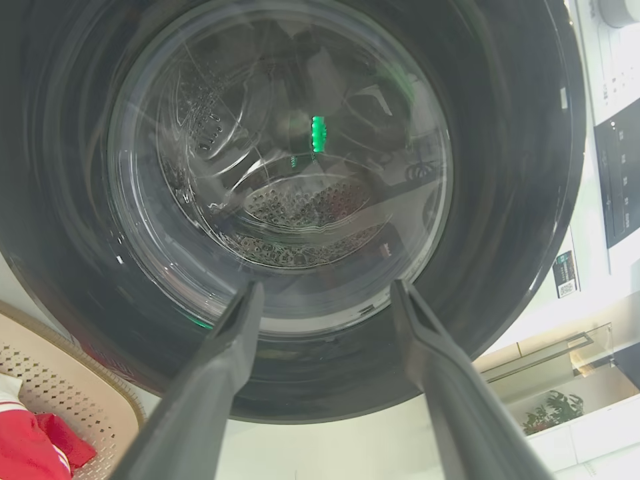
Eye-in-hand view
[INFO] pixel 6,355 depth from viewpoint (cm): 32.7
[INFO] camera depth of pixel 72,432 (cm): 36.3
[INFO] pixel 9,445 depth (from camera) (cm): 28.5
